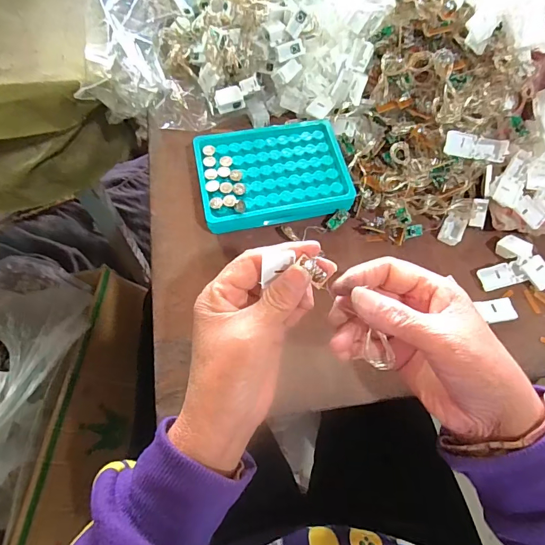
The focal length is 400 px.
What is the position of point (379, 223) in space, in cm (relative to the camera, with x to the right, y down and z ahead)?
(9.8, -4.5, 36.9)

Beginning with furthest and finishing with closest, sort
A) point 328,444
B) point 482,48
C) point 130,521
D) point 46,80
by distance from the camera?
point 328,444, point 46,80, point 482,48, point 130,521

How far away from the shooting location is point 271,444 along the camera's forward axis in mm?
502

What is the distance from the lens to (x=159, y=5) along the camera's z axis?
451 millimetres

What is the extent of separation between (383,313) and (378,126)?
0.237 m

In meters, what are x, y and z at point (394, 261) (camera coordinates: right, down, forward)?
(0.078, -0.007, 0.254)

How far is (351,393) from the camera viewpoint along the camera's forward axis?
311 millimetres

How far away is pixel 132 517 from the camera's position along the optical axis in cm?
22.7

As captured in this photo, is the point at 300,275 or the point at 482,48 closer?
the point at 300,275

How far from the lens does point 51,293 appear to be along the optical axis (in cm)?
51.8

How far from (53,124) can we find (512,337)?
47.4 centimetres

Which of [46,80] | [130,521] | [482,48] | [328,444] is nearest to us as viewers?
[130,521]

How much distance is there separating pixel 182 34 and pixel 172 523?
17.68 inches

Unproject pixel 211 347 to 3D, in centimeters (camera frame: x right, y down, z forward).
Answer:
(-3.6, 4.4, 23.2)

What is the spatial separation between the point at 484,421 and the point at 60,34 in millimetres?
503

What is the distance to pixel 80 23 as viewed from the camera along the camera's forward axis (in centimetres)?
41.6

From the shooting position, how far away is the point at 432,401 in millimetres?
246

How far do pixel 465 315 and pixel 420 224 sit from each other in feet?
0.535

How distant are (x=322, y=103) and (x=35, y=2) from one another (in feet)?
1.065

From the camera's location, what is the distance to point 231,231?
14.02 inches

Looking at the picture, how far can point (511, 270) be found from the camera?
35.2 cm

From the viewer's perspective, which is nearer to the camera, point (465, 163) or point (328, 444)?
point (465, 163)

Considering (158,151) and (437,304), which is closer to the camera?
(437,304)
